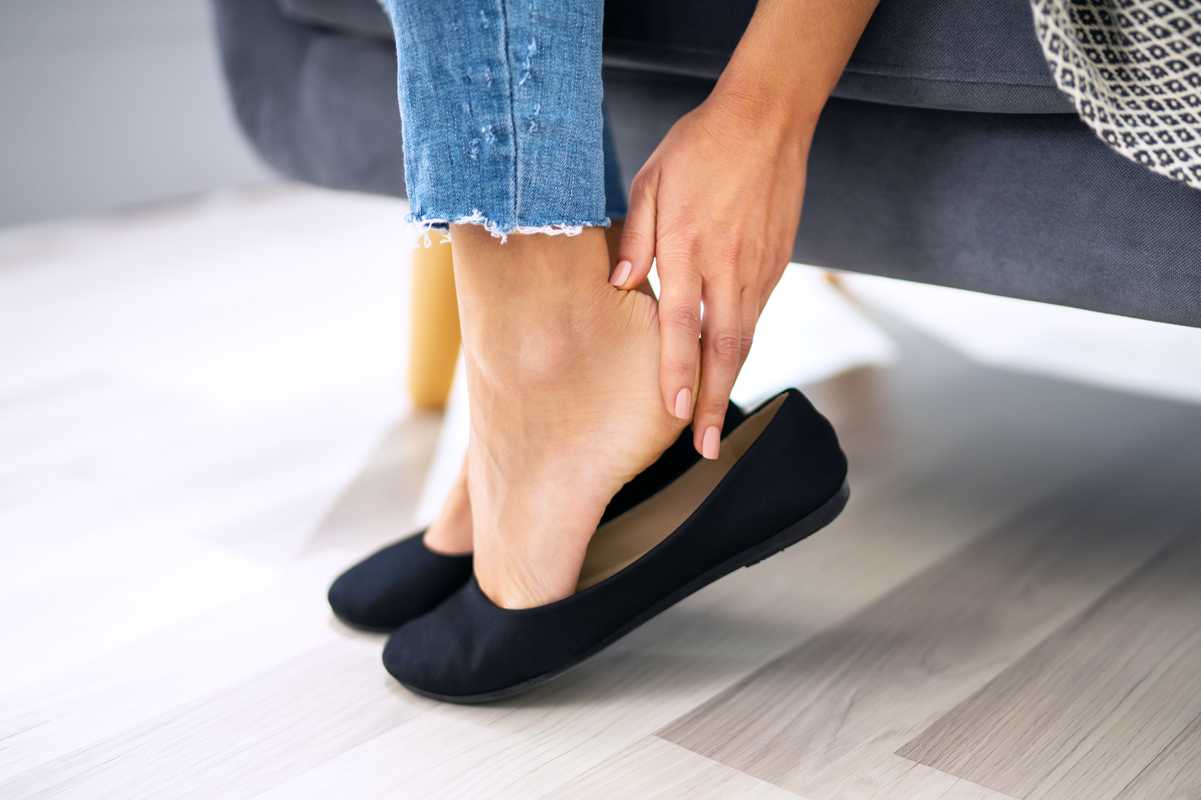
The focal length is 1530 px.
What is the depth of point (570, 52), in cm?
65.5
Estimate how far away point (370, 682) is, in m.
0.741
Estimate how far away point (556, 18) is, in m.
0.647
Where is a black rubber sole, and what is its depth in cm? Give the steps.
Location: (672, 599)
Opposite edges: (423, 695), (848, 498)
Size in pixels = sqrt((848 - 423)^2 + (695 - 498)^2) = 468 px
Actual size ≈ 22.0 cm
Distance = focal length * actual size / size in pixels = 1530 * 22.0 / 468 = 71.9 cm
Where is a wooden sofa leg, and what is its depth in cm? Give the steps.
Location: (432, 325)
Opposite edges: (430, 407), (436, 232)
Size in pixels = sqrt((436 - 430)^2 + (407 - 232)^2) = 175 px
Actual size ≈ 12.6 cm
Distance = focal length * actual size / size in pixels = 1530 * 12.6 / 175 = 110.2 cm
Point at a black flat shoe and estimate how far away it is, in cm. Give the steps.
Location: (639, 563)
Opposite edges: (412, 688), (837, 443)
Size in pixels = sqrt((837 - 412)^2 + (688 - 443)^2) = 491 px
Actual size ≈ 22.9 cm
Distance = focal length * actual size / size in pixels = 1530 * 22.9 / 491 = 71.4 cm
